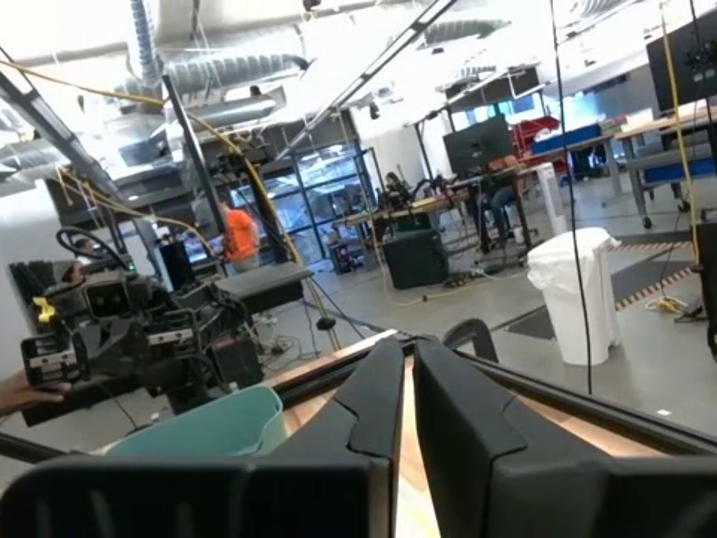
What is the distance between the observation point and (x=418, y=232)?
4.797m

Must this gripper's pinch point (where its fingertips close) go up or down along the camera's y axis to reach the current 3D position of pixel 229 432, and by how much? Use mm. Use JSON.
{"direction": "down", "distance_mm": 192}

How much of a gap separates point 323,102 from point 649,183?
3449 millimetres

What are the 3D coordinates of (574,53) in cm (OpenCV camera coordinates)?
(231.7, -231.3, 512.5)

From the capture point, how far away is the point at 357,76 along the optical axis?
5120mm

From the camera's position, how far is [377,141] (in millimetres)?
5629

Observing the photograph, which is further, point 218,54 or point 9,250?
point 9,250

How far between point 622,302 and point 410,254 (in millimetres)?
2258

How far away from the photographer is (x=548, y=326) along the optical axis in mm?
2984

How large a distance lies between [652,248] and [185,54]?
167.27 inches

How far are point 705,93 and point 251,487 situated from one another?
10.600ft

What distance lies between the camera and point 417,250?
4857 millimetres

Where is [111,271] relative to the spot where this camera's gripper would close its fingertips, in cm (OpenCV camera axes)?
(-31.6, -1.6, 48.8)

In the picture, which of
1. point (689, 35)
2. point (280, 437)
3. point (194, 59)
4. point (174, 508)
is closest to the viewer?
point (174, 508)

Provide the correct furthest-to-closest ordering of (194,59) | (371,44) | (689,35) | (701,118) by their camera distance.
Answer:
(371,44) → (194,59) → (701,118) → (689,35)

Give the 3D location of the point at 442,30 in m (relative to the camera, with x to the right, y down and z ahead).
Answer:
(0.884, -2.484, 5.023)

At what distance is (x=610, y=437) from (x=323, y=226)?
17.736 ft

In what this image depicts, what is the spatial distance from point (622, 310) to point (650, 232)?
1727 mm

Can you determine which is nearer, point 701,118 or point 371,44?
point 701,118

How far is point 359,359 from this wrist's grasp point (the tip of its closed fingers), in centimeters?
74.1

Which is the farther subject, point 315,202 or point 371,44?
point 315,202

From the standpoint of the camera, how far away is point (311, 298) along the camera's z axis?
4.373 feet

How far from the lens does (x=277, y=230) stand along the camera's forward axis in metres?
1.603

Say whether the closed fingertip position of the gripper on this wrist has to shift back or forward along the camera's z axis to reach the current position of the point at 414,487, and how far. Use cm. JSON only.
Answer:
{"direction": "forward", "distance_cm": 34.9}

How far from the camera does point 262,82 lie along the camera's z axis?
5.002 metres

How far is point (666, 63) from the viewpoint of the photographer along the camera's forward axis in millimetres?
2651

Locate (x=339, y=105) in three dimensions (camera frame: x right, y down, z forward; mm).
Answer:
(-206, -1839, 5455)
